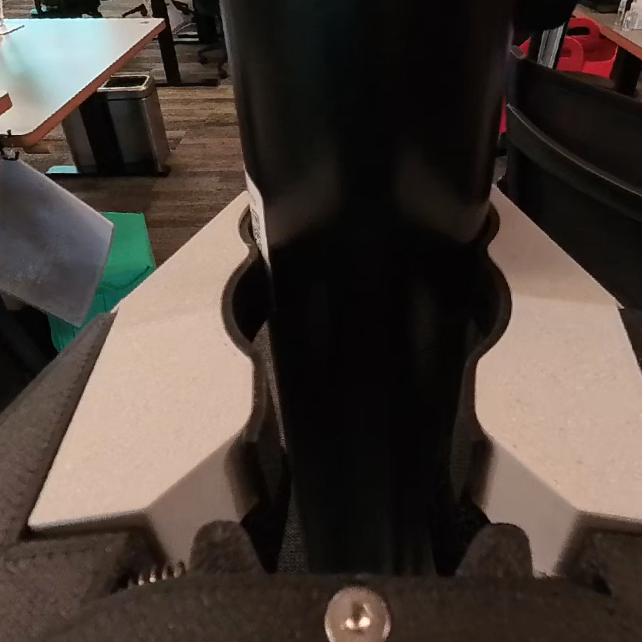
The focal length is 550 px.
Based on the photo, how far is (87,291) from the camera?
1.454m

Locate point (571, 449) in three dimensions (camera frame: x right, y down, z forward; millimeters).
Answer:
(32, 16, 70)

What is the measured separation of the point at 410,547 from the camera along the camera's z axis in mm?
153

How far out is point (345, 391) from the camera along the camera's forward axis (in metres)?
0.118

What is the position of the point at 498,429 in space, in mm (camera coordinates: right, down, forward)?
(24, 14, 73)

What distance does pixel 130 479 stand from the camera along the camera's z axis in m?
0.073

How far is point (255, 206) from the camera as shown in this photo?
10.3 centimetres

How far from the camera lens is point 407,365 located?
0.371ft

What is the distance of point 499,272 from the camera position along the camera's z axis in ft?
0.319

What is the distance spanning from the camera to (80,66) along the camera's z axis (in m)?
1.752

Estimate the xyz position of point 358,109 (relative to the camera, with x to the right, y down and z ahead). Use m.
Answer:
(0.006, -0.032, 0.077)

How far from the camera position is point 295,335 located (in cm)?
11.5
